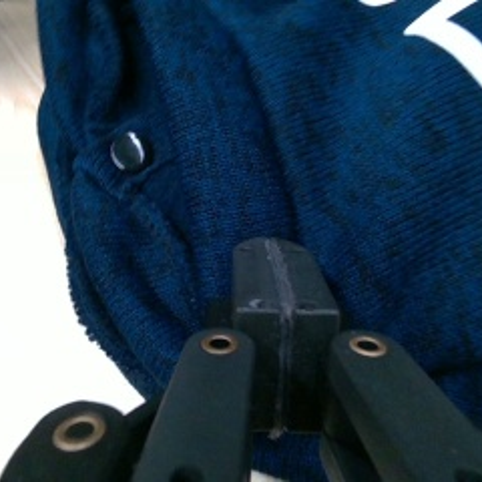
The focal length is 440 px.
> Distance of the dark snap button from the lens?
169 millimeters.
> What's the minimum gripper opening that fits around the dark snap button?
13 millimeters.
> Guess how far the garment @ (410,135) is from the lens.
146 millimeters.
